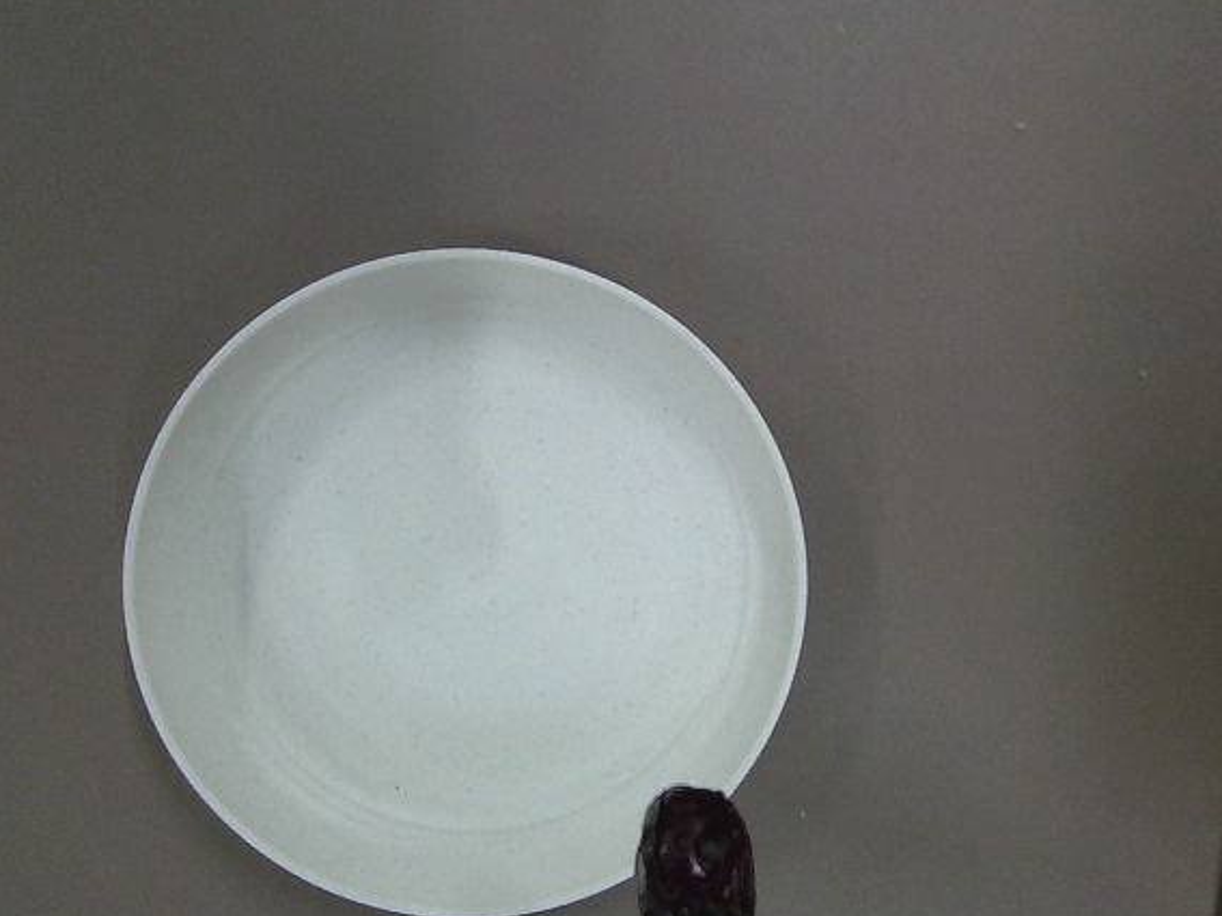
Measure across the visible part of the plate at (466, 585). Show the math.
Real span ≈ 18.7 cm
Edges: (204, 796), (719, 365)
Span in pixels = sqrt((719 - 204)^2 + (796 - 365)^2) = 672 px
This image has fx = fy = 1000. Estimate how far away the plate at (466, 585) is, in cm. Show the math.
Distance = focal length * real span / span in pixels = 1000 * 18.7 / 672 = 27.8 cm
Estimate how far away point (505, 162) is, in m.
0.30
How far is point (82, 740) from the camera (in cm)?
30.0
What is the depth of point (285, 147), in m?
0.30
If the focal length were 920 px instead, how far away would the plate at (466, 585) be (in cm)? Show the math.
Distance = focal length * real span / span in pixels = 920 * 18.7 / 672 = 25.6 cm
